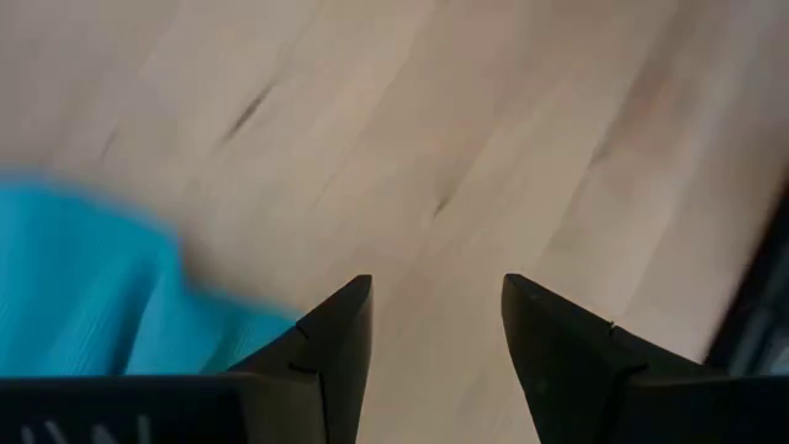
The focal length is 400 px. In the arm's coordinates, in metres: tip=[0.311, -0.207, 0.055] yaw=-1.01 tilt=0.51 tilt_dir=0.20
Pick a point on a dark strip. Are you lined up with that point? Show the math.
Dark strip: at (768, 307)
Where the gripper would land: (396, 289)
Error right in the image: about 0.179 m
Error up in the image: about -0.010 m
Image right, in the arm's axes = (cos(yaw), sin(yaw)) = (cos(-1.01), sin(-1.01)) = (0.532, -0.847)
Image up, in the arm's axes = (-sin(yaw), cos(yaw)) = (0.847, 0.532)
Move = error right * image right + error up * image up = 0.179 * (0.532, -0.847) + (-0.010) * (0.847, 0.532) = (0.087, -0.157) m
New position = tip + move = (0.311, -0.207) + (0.087, -0.157) = (0.398, -0.364) m
Distance to move = sqrt(0.087^2 + (-0.157)^2) = 0.179 m
Lined up (within 0.02 m)? 0.179 >= 0.02, so no
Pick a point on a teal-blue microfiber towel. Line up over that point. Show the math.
Teal-blue microfiber towel: at (100, 296)
Where the gripper would land: (396, 289)
Error right in the image: about -0.105 m
Error up in the image: about -0.003 m
Image right, in the arm's axes = (cos(yaw), sin(yaw)) = (cos(-1.01), sin(-1.01)) = (0.532, -0.847)
Image up, in the arm's axes = (-sin(yaw), cos(yaw)) = (0.847, 0.532)
Move = error right * image right + error up * image up = -0.105 * (0.532, -0.847) + (-0.003) * (0.847, 0.532) = (-0.058, 0.087) m
New position = tip + move = (0.311, -0.207) + (-0.058, 0.087) = (0.253, -0.120) m
Distance to move = sqrt((-0.058)^2 + 0.087^2) = 0.105 m
Lined up before moving (within 0.02 m)? 0.105 >= 0.02, so no
